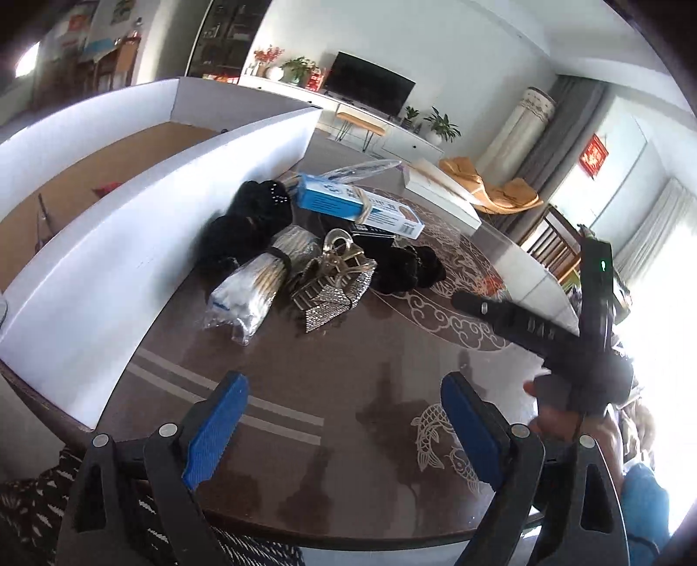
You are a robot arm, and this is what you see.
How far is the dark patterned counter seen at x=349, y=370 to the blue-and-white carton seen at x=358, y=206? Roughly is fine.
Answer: Going straight from the dark patterned counter seen at x=349, y=370 to the blue-and-white carton seen at x=358, y=206 covers 16 cm.
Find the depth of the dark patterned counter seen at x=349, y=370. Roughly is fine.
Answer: The camera's distance to the dark patterned counter seen at x=349, y=370 comes out to 20 cm.
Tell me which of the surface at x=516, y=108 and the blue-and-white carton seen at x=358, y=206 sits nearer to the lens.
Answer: Of the surface at x=516, y=108 and the blue-and-white carton seen at x=358, y=206, the camera is closer to the blue-and-white carton seen at x=358, y=206.
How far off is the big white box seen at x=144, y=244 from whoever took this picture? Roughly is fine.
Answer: From the lens, the big white box seen at x=144, y=244 is about 11 cm away.
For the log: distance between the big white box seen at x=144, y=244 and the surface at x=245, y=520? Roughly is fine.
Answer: The direct distance between the big white box seen at x=144, y=244 and the surface at x=245, y=520 works out to 16 cm.
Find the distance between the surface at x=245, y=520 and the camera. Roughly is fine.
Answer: The surface at x=245, y=520 lies at roughly 11 cm from the camera.
